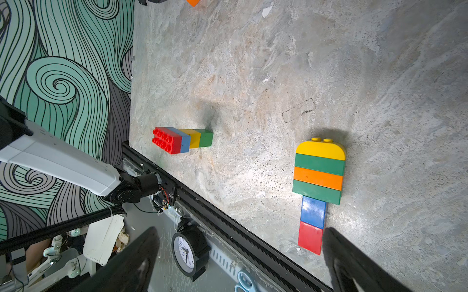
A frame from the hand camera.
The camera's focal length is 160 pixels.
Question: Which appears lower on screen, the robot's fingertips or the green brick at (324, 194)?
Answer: the robot's fingertips

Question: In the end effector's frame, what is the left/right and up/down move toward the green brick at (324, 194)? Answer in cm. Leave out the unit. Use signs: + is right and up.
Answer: [+11.8, -7.3]

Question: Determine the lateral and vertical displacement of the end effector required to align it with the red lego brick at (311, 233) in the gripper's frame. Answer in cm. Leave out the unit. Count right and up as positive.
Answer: [+10.6, -13.2]

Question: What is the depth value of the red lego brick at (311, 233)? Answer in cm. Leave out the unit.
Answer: 24.4

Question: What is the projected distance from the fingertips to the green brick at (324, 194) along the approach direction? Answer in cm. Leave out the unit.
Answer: 11.5

